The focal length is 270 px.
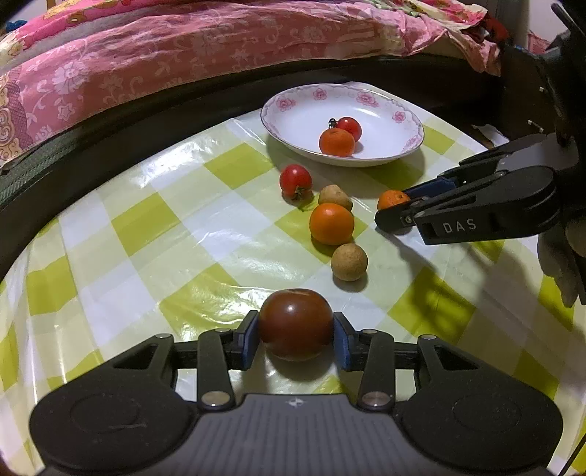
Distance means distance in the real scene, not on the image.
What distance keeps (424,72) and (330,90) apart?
1.351 feet

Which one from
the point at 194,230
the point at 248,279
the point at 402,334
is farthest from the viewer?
the point at 194,230

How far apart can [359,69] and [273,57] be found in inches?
7.13

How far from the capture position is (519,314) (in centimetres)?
16.8

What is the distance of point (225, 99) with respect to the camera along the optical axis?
0.961 ft

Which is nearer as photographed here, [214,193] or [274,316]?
[274,316]

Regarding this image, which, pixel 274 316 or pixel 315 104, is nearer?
pixel 274 316

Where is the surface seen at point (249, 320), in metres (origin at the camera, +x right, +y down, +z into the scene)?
(-0.022, 0.033, 0.129)

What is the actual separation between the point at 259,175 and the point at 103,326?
195 millimetres

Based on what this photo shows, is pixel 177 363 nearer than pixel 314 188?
Yes

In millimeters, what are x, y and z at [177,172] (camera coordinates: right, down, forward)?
(-124, -85, 258)

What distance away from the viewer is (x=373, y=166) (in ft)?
0.884

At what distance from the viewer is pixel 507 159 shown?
0.128 meters

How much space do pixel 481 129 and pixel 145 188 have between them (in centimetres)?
139.2

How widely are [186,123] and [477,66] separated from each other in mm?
1030

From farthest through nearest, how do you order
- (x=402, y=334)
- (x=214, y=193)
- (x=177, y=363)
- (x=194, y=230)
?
(x=214, y=193), (x=194, y=230), (x=402, y=334), (x=177, y=363)

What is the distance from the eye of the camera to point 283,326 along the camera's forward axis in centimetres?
12.5

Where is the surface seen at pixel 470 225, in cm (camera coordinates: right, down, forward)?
(8.8, -1.4, 11.6)

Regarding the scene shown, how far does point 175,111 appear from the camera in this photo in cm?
26.2

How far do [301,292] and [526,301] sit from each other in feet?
0.678

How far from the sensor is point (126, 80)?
20.6cm

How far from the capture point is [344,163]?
0.231 metres

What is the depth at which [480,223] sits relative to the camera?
0.109 metres
